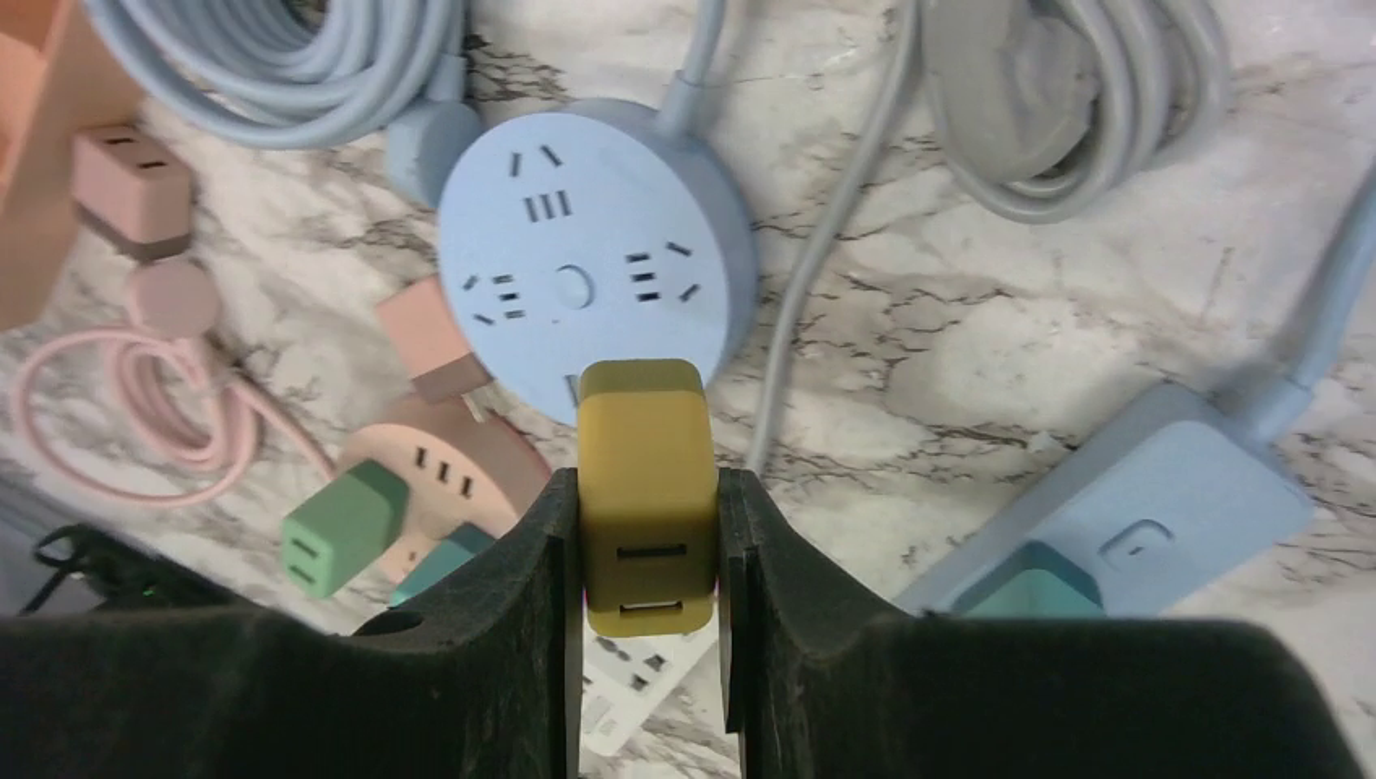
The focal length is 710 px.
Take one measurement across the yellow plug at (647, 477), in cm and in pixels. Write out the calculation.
Physical size ~ 5.6 cm
Endpoints: (647, 361), (647, 635)
Apparent size = 635 - 361 = 274 px
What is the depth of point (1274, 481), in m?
0.176
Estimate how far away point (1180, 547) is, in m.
0.192
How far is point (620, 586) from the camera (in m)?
0.133
